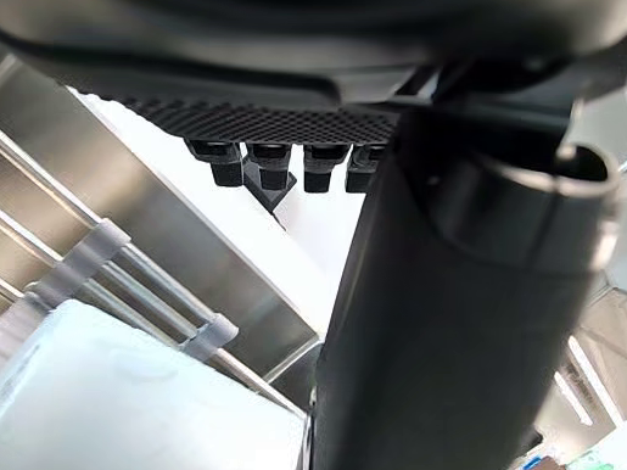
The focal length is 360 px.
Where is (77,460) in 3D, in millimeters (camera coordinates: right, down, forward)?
(-67, 64, 98)

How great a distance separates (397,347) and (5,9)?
6.5 cm

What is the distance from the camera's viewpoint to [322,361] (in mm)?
73

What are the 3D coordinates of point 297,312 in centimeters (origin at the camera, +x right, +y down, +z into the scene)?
(-1.7, 8.4, 38.8)

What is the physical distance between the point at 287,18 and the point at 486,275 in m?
0.04

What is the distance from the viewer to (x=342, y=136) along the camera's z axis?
84 mm

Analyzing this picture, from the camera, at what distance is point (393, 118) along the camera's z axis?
7.0 cm

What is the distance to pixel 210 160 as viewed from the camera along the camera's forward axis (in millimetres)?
138

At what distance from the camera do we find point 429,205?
0.05 meters

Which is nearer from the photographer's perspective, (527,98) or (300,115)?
(527,98)

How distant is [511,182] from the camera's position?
0.04 m

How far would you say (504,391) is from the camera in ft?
0.16

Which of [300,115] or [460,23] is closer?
[460,23]

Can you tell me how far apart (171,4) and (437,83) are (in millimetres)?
34

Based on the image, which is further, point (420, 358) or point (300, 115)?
point (300, 115)

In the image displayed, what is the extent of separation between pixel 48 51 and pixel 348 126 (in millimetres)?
52

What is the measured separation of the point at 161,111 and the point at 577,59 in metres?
0.07

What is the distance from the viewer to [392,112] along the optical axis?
0.06m

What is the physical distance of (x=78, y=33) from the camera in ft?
0.14

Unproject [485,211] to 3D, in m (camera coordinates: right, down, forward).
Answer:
(0.021, -0.003, 0.044)

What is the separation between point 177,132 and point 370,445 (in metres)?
0.08
